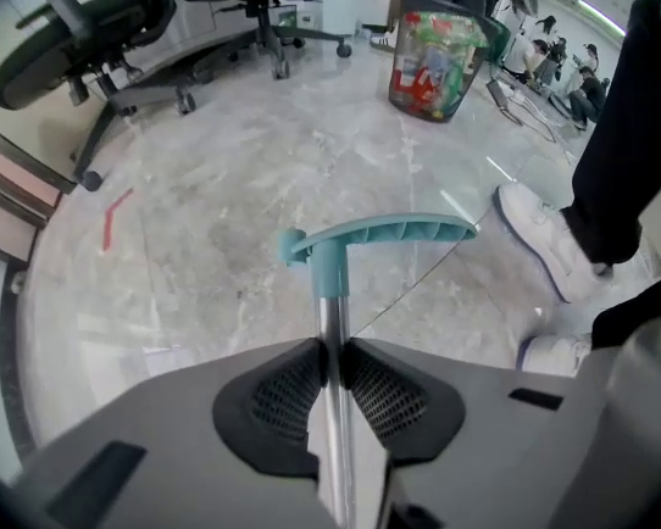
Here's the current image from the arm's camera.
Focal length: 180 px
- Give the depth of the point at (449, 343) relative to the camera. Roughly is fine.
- 20 centimetres
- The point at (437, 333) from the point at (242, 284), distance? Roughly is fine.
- 26 centimetres
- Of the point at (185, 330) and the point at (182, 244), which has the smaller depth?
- the point at (185, 330)
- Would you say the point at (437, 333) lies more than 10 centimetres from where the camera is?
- yes
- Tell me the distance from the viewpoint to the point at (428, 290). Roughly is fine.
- 22 centimetres
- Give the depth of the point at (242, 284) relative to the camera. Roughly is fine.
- 23 centimetres
